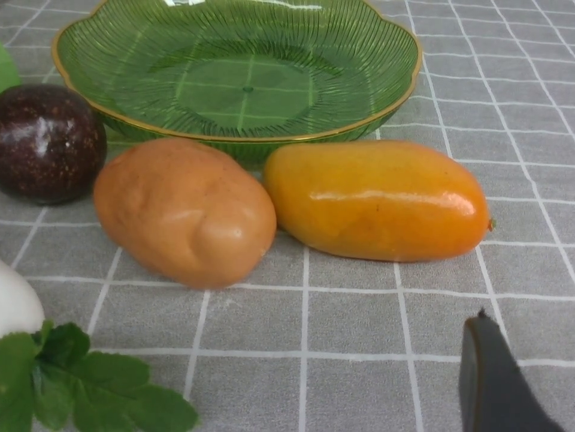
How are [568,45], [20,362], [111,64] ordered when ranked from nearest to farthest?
[20,362]
[111,64]
[568,45]

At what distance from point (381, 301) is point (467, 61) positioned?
287 millimetres

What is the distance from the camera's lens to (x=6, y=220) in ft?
1.03

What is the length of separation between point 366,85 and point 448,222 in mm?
182

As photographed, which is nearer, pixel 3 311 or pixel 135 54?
pixel 3 311

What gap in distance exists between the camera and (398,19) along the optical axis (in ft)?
1.74

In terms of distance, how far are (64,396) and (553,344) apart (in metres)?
0.21

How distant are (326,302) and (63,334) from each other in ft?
0.40

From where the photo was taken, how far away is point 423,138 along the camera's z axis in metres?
0.38

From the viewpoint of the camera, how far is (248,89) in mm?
414

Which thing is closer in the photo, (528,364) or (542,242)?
(528,364)

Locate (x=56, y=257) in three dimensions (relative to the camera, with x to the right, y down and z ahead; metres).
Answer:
(-0.119, 0.021, 0.292)

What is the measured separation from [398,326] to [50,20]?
41.9cm

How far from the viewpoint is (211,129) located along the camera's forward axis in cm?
37.4

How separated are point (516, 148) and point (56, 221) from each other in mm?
297

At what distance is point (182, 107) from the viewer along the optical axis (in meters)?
0.39

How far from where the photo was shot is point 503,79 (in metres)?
0.44

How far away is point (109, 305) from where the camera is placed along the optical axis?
0.881 feet

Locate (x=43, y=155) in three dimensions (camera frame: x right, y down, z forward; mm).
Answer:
(-125, -31, 292)

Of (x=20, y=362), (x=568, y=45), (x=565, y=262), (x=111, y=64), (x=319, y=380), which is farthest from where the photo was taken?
(x=568, y=45)

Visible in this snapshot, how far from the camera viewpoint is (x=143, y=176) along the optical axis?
0.25 m

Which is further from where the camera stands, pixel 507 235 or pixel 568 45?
pixel 568 45

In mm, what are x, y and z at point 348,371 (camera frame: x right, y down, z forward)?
(27, 69, 241)
